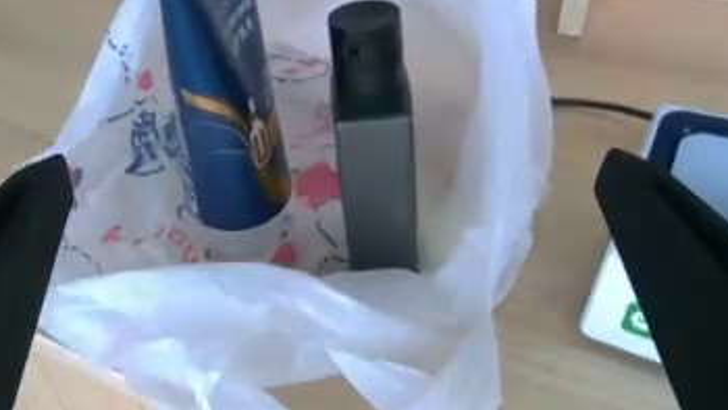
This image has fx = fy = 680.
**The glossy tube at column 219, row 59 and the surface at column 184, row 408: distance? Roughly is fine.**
roughly 13cm

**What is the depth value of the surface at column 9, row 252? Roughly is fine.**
roughly 9cm

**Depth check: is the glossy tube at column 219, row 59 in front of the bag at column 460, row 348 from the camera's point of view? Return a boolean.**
false

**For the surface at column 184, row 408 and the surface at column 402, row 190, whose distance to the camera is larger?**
the surface at column 402, row 190

